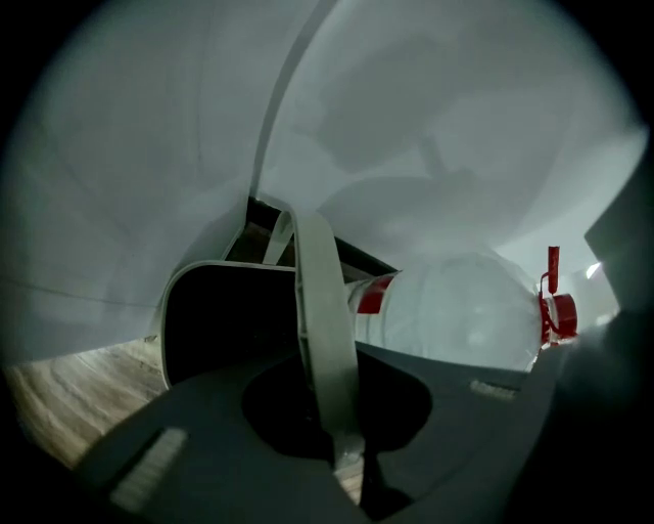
distance camera to the surface at 368,134: 15.8 cm.
d(the surface at 365,167, the surface at 390,221): 12.6 cm.
depth to the surface at 285,144: 18.8 cm.
